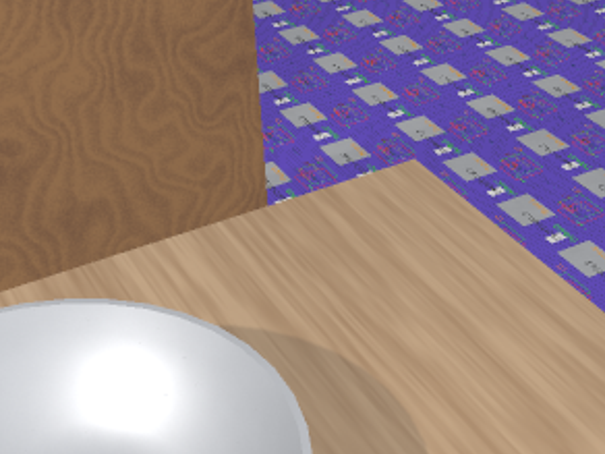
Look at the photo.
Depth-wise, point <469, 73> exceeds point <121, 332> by 81.8 in.
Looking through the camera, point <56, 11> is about 26.7 in away.
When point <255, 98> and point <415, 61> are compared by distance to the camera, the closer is point <255, 98>.
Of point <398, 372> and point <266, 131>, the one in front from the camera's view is point <398, 372>.
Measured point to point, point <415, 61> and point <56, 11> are 76.1 in apart.
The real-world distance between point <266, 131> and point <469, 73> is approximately 20.3 in.
